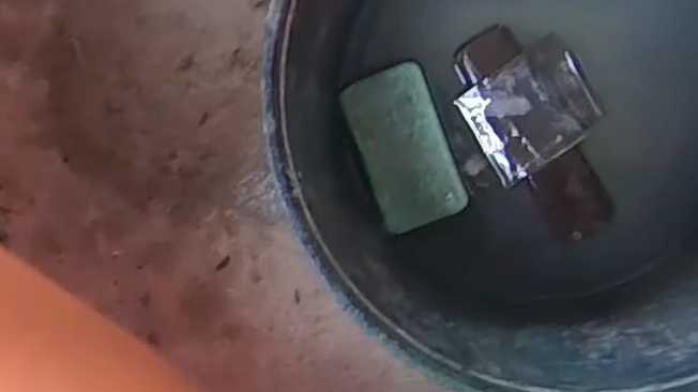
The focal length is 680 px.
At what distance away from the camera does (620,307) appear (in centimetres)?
43.0

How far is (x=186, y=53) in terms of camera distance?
65.1 centimetres

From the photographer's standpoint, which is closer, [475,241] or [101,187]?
[475,241]

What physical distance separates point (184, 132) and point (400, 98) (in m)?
0.277

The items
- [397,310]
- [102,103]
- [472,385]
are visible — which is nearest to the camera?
[472,385]

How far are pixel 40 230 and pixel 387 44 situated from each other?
392 millimetres

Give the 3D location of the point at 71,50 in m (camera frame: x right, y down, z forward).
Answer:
(-0.265, -0.139, 0.650)

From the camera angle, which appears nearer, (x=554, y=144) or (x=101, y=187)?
(x=554, y=144)

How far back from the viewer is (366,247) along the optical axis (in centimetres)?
41.3

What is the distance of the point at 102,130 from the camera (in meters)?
0.656

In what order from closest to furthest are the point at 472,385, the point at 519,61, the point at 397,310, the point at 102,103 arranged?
the point at 472,385 < the point at 397,310 < the point at 519,61 < the point at 102,103

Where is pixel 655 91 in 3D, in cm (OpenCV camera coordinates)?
(22.8, -7.8, 50.6)

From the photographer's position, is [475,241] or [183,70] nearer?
[475,241]

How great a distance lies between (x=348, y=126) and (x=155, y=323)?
12.99 inches

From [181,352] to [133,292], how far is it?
0.077m

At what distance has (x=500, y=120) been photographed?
0.460m

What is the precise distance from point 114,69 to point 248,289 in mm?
248

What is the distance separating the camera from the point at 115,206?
66.6cm

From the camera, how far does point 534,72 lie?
0.450m

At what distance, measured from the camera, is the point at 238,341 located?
67.1 cm

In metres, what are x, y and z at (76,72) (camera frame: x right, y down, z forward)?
(-0.260, -0.118, 0.649)

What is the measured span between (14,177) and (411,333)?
0.501 metres

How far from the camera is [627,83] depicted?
1.704 feet
